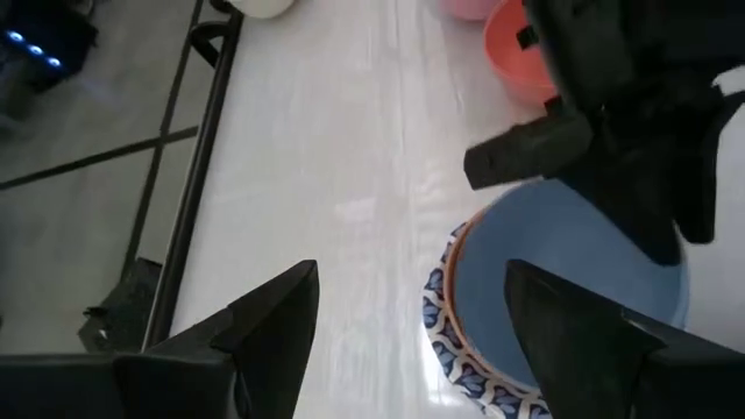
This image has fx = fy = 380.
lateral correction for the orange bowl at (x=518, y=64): right
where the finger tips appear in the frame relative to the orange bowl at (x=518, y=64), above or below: below
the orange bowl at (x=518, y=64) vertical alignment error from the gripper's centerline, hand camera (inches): up by 2.7
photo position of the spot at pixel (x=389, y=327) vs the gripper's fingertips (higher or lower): lower
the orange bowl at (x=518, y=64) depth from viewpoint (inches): 16.7
